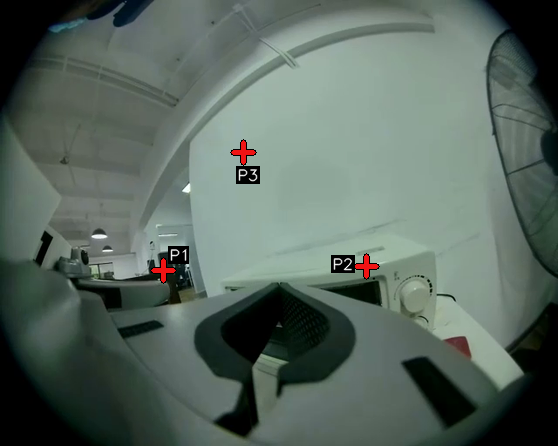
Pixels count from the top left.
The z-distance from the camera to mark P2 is 0.149 m.
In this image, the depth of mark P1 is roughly 1.315 m.
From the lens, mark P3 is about 0.627 m away.
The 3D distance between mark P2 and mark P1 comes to 2.097 m.
